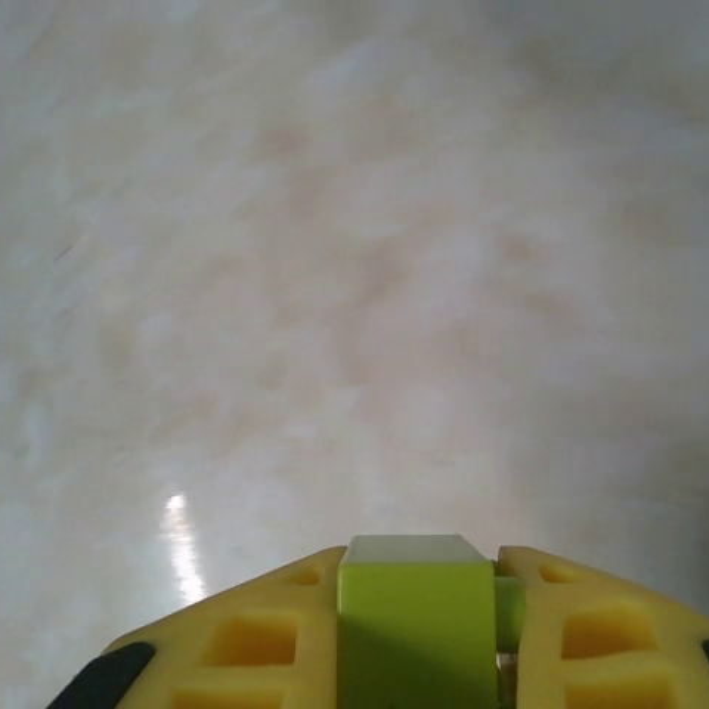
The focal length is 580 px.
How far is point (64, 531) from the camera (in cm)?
21.7
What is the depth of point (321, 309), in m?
0.232
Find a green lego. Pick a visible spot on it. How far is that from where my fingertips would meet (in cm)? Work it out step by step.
Where the fingertips would meet: pixel (411, 580), depth: about 9.3 cm
Green lego: pixel (415, 604), depth: about 6.6 cm
Forward = object depth - fingertip depth = 6.6 - 9.3 = -2.7 cm
Right of the fingertips: about 0.0 cm
Down from the fingertips: about -0.7 cm
Straight-line distance = sqrt(forward^2 + right^2 + down^2) = sqrt((-2.7)^2 + 0.0^2 + (-0.7)^2) = 2.8 cm
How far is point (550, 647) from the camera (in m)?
0.063
